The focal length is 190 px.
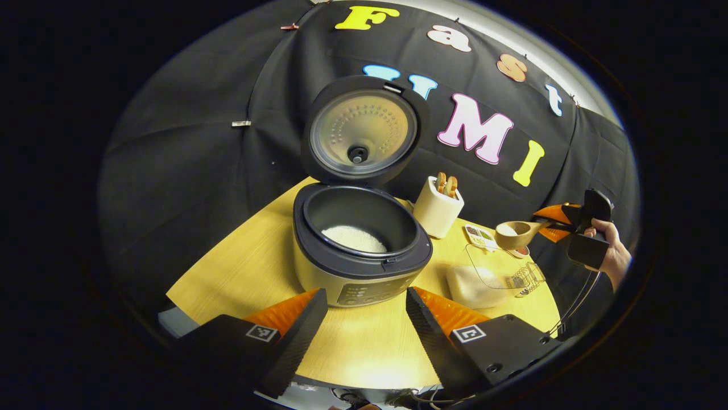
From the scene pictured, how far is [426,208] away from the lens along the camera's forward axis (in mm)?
563

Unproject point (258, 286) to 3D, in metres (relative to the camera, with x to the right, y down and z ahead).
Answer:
(-0.206, 0.173, 0.277)

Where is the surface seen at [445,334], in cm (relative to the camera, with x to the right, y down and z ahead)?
(4.2, 7.6, 6.7)

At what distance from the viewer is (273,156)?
79.1 centimetres

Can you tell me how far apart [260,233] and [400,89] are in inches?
18.69

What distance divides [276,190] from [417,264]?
0.866 meters

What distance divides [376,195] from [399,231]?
10.4cm

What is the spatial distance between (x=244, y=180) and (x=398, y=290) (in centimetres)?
91.3

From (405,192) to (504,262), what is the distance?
0.567 metres

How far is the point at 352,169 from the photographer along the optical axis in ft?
1.273

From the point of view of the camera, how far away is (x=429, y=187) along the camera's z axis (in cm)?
58.7

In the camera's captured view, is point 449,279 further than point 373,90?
Yes

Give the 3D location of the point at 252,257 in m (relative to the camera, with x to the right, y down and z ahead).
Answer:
(-0.250, 0.123, 0.333)

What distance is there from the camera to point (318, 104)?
0.242m

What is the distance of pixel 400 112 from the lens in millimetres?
293

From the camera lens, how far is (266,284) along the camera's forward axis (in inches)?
11.35

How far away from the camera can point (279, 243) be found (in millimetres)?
400

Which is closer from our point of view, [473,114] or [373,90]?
[373,90]

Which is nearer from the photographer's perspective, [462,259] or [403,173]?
[462,259]

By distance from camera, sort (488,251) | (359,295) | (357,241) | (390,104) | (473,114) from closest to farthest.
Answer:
(359,295)
(390,104)
(357,241)
(488,251)
(473,114)

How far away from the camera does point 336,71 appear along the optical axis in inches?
23.64

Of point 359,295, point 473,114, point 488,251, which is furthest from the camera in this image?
point 473,114

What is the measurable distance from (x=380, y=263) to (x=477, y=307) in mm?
321
